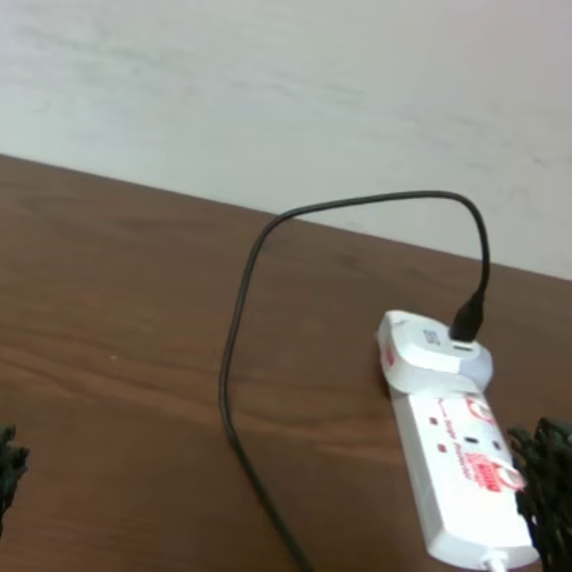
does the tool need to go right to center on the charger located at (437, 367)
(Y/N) Y.
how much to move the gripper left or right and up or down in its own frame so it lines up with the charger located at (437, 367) Right by 0.116 m, then down by 0.118 m.
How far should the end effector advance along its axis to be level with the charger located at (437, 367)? 0.211 m.
